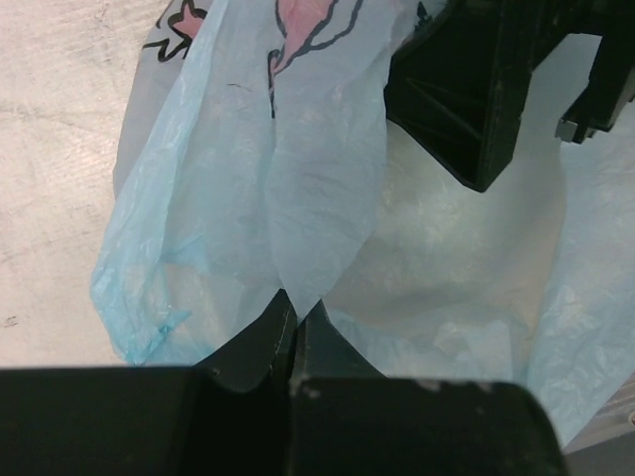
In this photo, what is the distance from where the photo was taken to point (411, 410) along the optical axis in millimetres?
31

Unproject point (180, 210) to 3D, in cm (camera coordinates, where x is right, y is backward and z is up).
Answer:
(-6.6, -20.0, 1.3)

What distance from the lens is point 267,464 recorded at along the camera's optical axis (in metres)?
0.06

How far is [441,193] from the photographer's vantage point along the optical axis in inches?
11.04

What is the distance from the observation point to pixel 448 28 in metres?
0.14

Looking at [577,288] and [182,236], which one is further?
[577,288]

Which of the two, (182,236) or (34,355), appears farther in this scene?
(34,355)

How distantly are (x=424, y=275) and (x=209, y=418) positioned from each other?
0.26 metres

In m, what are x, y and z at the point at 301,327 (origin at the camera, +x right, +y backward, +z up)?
(-0.004, -0.102, -0.022)

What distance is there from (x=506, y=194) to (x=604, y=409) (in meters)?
0.19

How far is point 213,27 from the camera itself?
0.19 meters

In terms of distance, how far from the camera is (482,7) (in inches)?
5.03

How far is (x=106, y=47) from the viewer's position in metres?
0.24

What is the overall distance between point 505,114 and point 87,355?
0.892 feet

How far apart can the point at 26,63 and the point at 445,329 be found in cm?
30.7

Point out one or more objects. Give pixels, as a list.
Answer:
- plastic bag (317, 201)

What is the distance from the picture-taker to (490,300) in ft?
0.97
